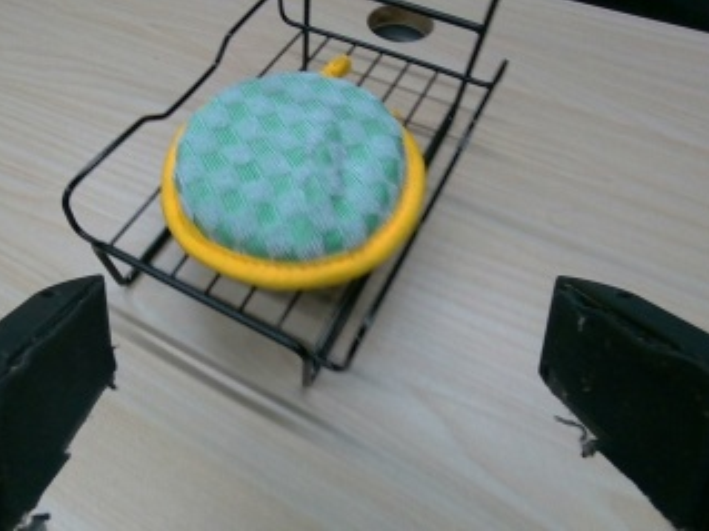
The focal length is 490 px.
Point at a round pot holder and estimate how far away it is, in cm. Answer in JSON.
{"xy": [292, 185], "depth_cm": 19.6}
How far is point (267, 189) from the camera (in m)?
0.196
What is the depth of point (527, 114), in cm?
30.9
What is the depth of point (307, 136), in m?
0.208
